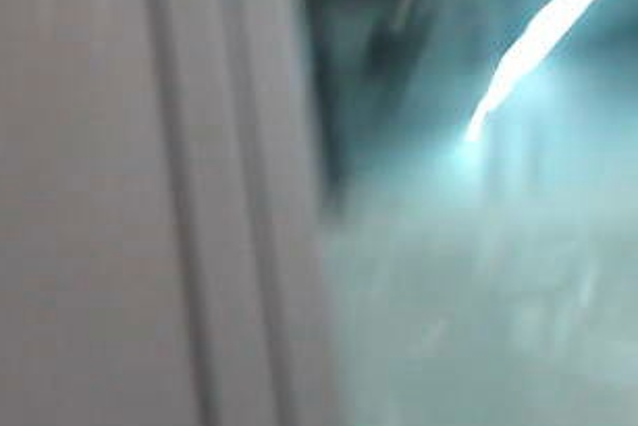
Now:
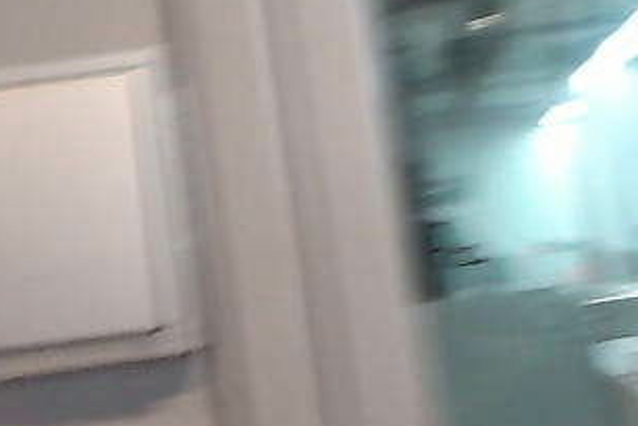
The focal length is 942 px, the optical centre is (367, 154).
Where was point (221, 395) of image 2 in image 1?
out of view
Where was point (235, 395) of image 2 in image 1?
out of view
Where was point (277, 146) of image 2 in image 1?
out of view
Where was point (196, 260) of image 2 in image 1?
out of view
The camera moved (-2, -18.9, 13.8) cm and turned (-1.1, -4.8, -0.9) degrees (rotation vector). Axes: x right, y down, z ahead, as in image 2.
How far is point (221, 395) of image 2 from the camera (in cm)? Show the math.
Same point in image 1: out of view, so can't triangulate
Estimated depth ≈ 28.0 cm
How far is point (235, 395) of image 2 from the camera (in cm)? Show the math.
Same point in image 1: out of view, so can't triangulate
Estimated depth ≈ 28.0 cm
